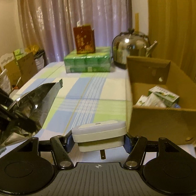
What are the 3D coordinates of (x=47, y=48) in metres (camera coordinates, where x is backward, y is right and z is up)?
(-1.548, -0.797, 0.802)

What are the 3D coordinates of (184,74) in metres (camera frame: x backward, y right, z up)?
(-0.299, 0.299, 0.087)

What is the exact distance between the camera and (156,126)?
20.3 cm

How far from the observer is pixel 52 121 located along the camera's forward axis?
348mm

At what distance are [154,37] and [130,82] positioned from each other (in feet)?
1.400

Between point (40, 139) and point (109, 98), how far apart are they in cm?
28.3

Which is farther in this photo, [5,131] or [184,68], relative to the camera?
[184,68]

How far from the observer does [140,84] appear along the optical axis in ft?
1.620

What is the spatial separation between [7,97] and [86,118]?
0.244 m

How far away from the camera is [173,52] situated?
2.094ft

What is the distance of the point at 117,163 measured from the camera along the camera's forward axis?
56mm

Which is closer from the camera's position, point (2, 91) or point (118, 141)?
point (118, 141)

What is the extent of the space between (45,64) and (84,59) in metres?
1.391

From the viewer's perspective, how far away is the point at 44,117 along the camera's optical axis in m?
0.179

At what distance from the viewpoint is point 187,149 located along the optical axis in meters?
0.213

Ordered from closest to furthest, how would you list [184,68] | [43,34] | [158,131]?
[158,131] < [184,68] < [43,34]

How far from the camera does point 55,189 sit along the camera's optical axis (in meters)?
0.034
